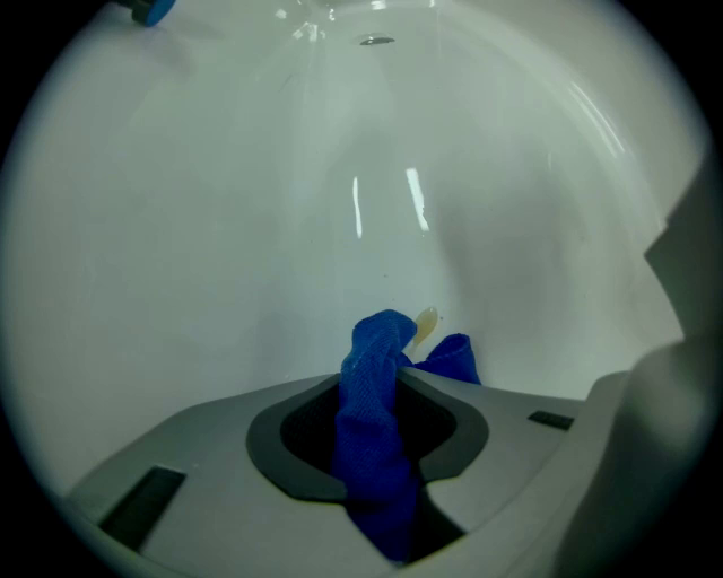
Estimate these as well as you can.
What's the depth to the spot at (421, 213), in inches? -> About 4.2 inches.
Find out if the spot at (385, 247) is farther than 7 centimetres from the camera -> yep
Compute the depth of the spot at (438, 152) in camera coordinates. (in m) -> 0.106 metres or so.
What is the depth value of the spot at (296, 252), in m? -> Looks like 0.109 metres.
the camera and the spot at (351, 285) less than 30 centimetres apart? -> yep
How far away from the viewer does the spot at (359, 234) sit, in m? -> Looks like 0.105 metres.
